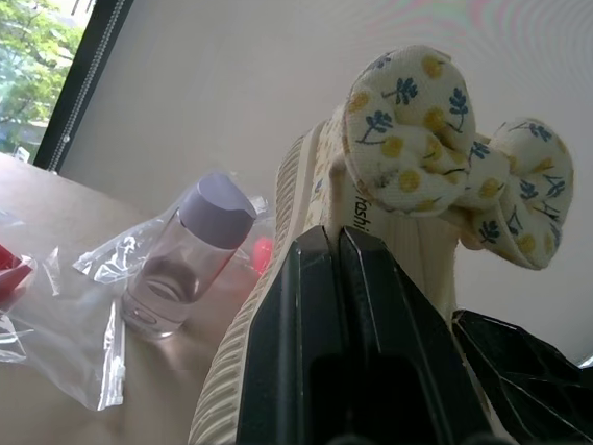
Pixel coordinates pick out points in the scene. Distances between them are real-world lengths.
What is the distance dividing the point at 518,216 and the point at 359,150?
4.8 centimetres

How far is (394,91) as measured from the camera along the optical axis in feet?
0.29

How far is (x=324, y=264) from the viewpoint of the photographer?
0.08 metres

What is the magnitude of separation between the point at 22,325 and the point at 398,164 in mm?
278

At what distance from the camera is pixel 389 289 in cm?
6.9

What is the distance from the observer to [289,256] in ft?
0.27

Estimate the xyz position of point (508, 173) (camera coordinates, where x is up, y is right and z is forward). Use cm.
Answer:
(1.2, 5.4, 10.4)

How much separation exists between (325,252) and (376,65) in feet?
0.14

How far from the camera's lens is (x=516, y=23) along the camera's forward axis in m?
0.58

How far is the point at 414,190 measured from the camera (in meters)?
0.09

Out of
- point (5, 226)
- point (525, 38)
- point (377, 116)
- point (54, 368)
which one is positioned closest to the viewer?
point (377, 116)

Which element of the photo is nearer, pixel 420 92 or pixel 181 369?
pixel 420 92

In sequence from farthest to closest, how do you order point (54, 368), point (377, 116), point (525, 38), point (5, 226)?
point (525, 38) > point (5, 226) > point (54, 368) > point (377, 116)

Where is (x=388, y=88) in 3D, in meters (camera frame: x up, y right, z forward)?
(0.029, 0.020, 0.089)

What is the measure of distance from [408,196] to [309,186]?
0.183ft

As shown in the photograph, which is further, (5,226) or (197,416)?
(5,226)

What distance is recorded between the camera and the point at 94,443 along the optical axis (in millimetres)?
254

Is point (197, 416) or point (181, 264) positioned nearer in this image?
point (197, 416)

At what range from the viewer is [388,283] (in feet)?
0.23

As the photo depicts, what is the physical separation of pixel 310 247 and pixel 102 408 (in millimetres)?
252

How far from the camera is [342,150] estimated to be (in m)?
0.10

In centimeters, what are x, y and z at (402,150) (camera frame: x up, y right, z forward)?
(1.6, 2.3, 9.1)

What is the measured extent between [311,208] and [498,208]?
0.177 feet
